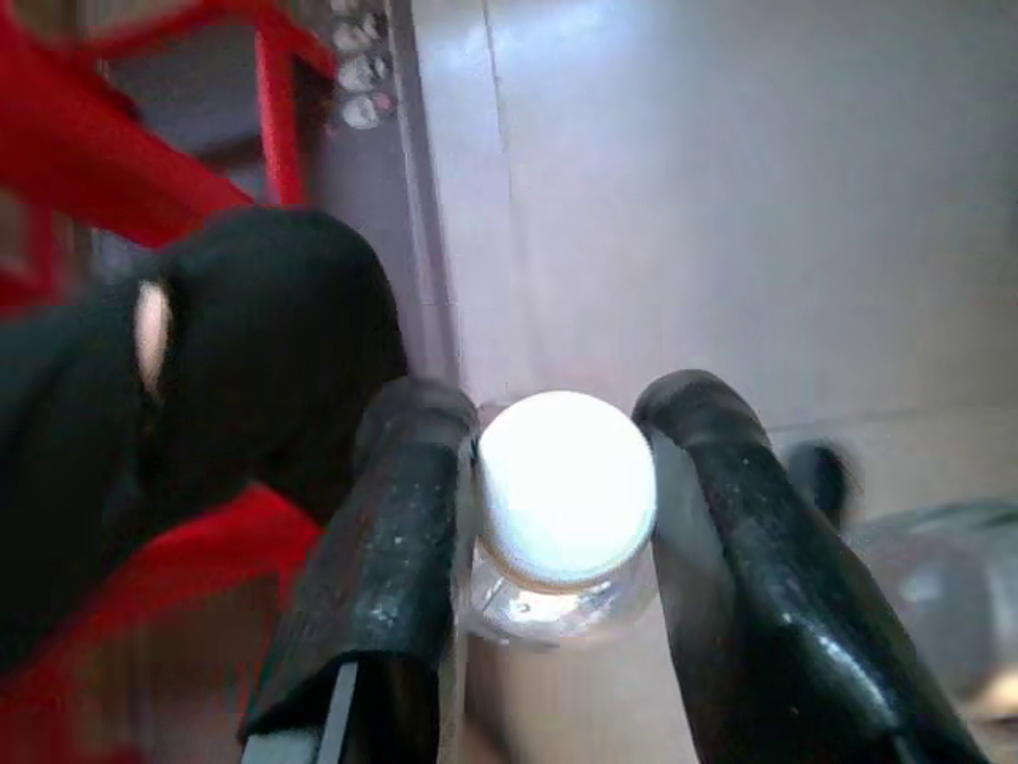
In reality, the white-capped bottle is 2.2 cm wide.
